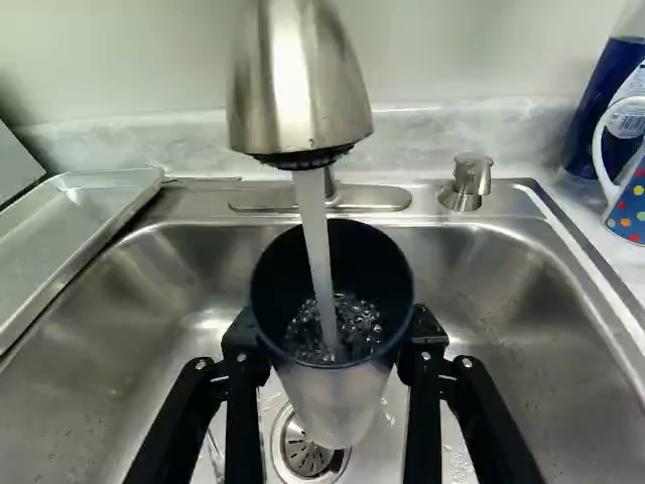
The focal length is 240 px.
### What's the distance from my viewpoint to the surface at <361, 34>? Report lengths in centimeters.
29.4

### How far back from the lens is the cup at <335, 402>? Report lengths in centimeters.
11.4

### Could you figure out which of the faucet at <297, 85> and the drain at <304, 452> is farther away?
drain

### Estimate depth: the surface at <465, 180>. Report lengths in centimeters.
29.0

